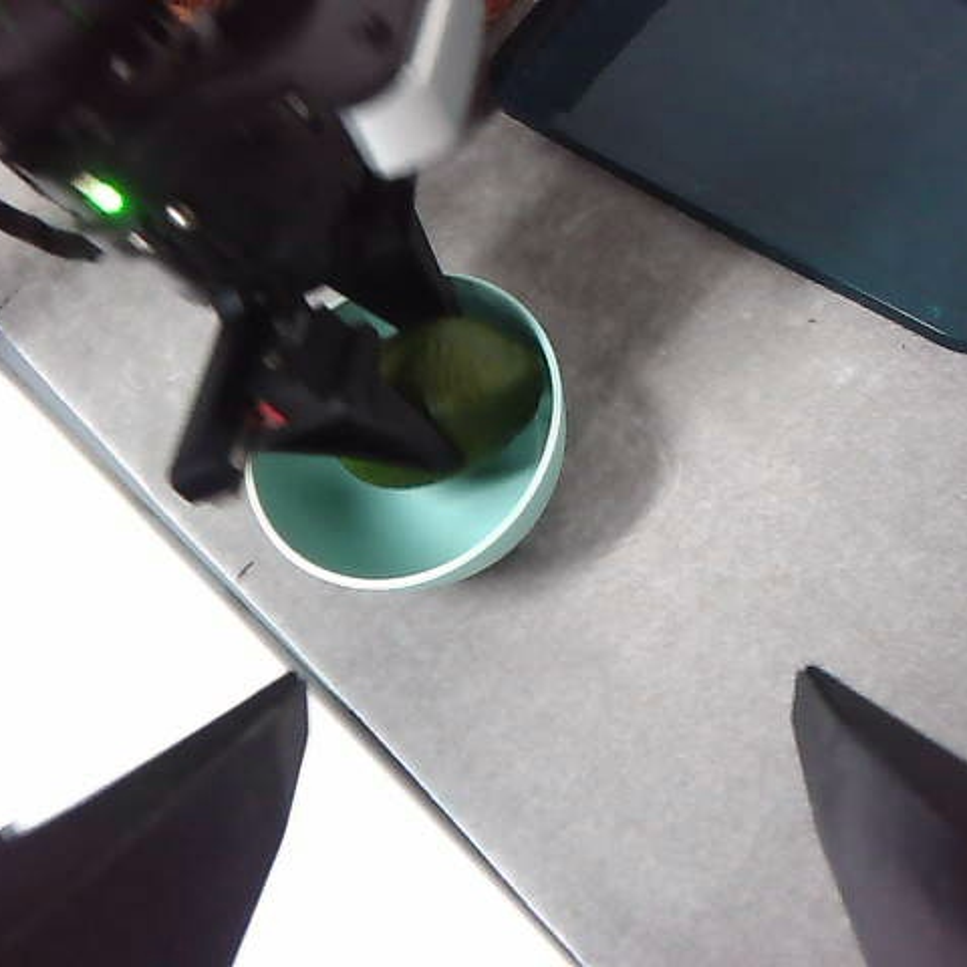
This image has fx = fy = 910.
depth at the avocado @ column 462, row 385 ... 295 millimetres
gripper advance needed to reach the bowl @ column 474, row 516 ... 221 millimetres
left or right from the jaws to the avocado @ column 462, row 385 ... left
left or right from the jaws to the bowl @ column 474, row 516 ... left
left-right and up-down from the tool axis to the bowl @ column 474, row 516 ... left by 30 millimetres / down by 69 millimetres
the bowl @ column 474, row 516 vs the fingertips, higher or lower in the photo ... higher
